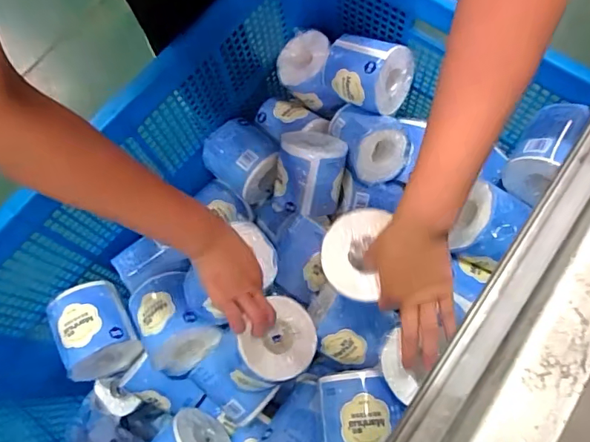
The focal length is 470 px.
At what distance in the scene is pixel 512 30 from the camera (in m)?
0.327

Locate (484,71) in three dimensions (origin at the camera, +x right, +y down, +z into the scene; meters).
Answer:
(0.147, -0.115, 0.354)

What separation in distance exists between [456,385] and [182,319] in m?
0.476

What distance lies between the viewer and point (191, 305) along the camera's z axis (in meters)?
0.661

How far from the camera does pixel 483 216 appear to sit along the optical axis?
0.579 m

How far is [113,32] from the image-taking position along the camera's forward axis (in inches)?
55.72

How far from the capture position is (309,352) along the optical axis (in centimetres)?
59.7

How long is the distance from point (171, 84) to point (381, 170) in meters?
0.341

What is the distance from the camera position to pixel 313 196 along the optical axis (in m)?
0.728

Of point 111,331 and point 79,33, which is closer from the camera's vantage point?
point 111,331

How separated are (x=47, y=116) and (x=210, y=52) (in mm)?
338

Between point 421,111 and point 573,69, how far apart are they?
0.990 ft

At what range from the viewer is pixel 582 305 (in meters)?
0.230

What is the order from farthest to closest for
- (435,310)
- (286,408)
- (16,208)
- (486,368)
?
(286,408)
(16,208)
(435,310)
(486,368)

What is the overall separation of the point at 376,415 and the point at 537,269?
358mm

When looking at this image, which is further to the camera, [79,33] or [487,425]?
[79,33]

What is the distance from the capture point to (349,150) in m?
0.751

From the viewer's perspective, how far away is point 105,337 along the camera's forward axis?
26.16 inches

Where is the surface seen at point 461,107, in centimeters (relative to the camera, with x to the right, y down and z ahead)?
(13.6, -9.3, 37.6)

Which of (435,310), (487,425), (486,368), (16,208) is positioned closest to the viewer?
(487,425)

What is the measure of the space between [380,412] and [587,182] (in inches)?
15.19

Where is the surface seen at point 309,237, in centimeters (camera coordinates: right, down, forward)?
(2.2, 2.5, 70.5)

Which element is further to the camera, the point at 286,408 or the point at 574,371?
the point at 286,408
